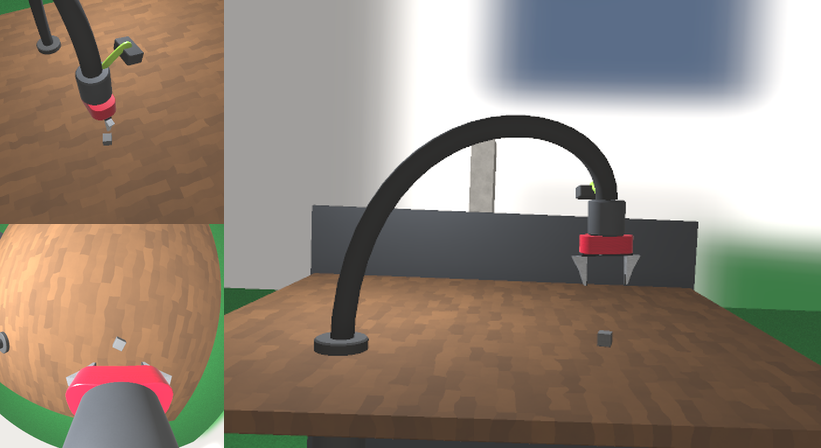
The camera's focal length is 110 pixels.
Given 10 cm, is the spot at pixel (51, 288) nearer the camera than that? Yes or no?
No

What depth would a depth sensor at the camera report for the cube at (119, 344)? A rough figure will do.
Roughly 26 cm

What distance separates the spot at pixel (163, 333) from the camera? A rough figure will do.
Roughly 27 cm

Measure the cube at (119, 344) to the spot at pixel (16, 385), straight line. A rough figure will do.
Roughly 54 cm

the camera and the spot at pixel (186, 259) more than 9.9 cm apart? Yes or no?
Yes

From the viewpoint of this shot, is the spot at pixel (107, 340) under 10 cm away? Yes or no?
No

